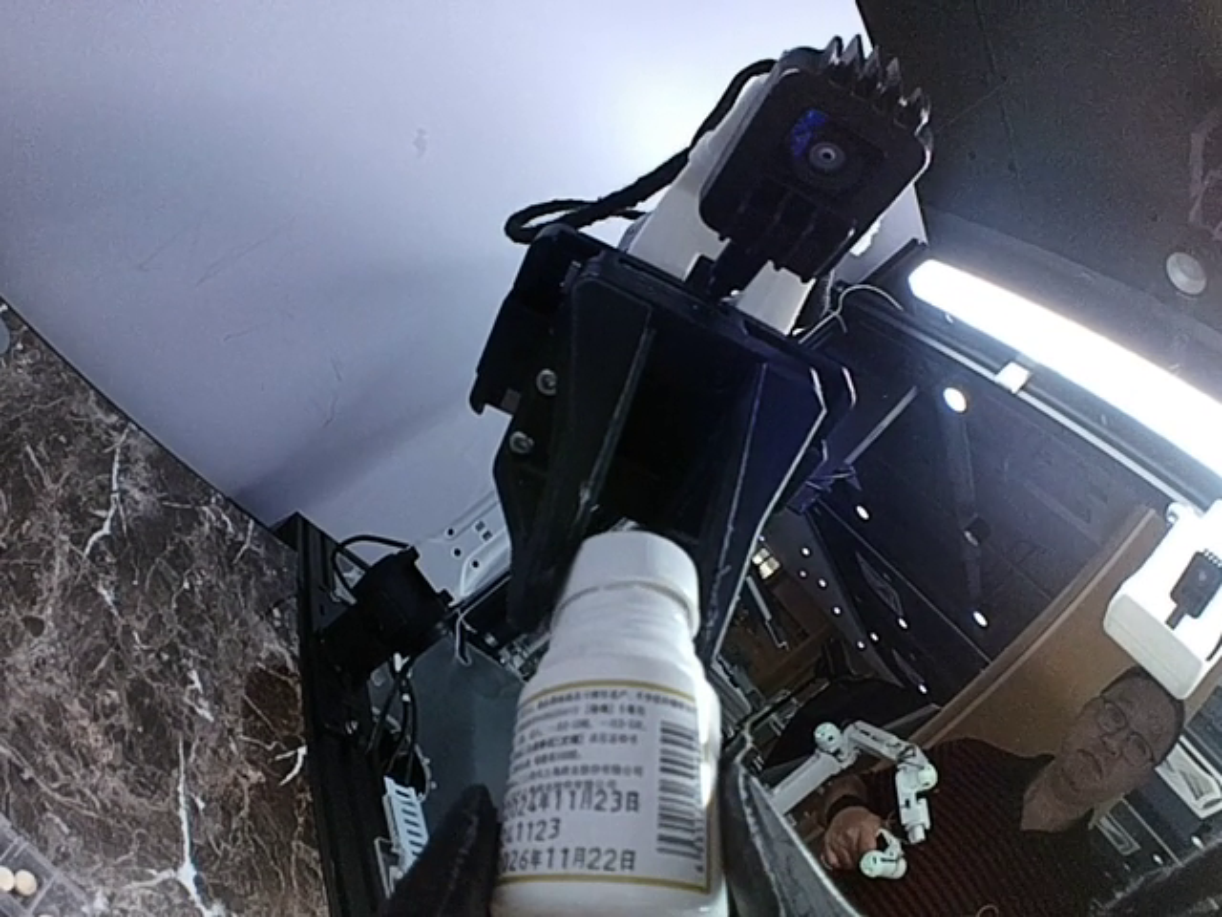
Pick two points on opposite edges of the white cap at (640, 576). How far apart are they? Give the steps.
Physical size ≈ 2.3 cm
Endpoints: (573, 562), (697, 589)
Apparent size = √((697 - 573)² + (589 - 562)²) = 127 px
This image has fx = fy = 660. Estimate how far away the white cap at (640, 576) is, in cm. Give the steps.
Distance from the camera = focal length × physical size / apparent size = 660 × 2.3 / 127 = 12.0 cm
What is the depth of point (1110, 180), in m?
1.832
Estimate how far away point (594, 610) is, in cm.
10.7
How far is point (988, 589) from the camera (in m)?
3.995
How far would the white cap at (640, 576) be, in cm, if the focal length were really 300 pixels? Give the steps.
Distance from the camera = focal length × physical size / apparent size = 300 × 2.3 / 127 = 5.4 cm
